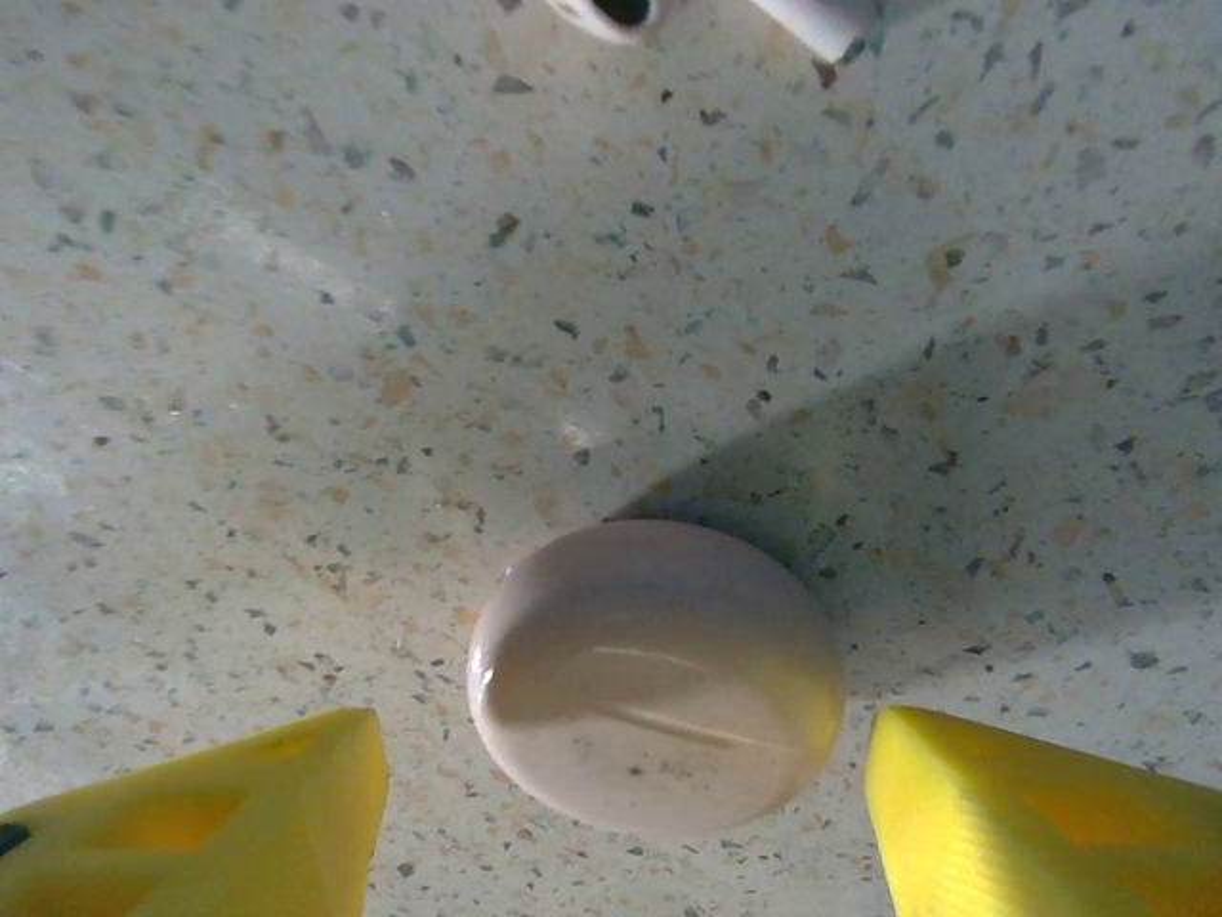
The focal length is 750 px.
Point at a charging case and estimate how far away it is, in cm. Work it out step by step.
Position in the image: (655, 675)
Endpoints: (468, 667), (842, 687)
Size in pixels = √((842 - 468)² + (687 - 667)²) = 375 px
Real size ≈ 4.7 cm
Depth = focal length × real size / size in pixels = 750 × 4.7 / 375 = 9.4 cm
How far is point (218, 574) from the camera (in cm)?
11.2
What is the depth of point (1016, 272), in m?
0.078
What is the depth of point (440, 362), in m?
0.090
